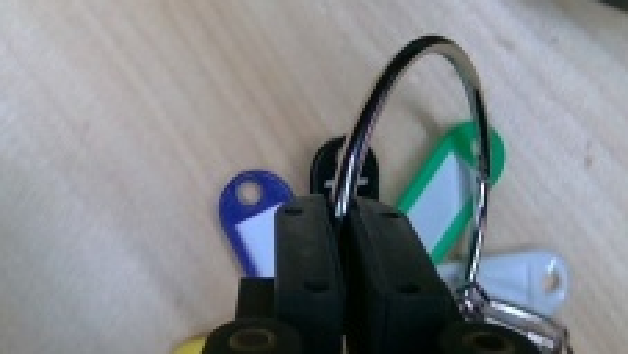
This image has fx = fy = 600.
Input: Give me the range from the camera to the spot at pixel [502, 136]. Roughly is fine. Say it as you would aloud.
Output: eighteen centimetres
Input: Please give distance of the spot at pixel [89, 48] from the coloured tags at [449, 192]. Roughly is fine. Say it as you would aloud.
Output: eleven centimetres
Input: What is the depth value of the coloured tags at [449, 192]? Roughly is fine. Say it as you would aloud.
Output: eighteen centimetres
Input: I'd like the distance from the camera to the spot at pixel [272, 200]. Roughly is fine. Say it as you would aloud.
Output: seventeen centimetres
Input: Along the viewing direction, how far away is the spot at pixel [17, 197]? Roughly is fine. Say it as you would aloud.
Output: sixteen centimetres
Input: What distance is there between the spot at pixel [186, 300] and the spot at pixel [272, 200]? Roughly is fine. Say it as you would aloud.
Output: four centimetres
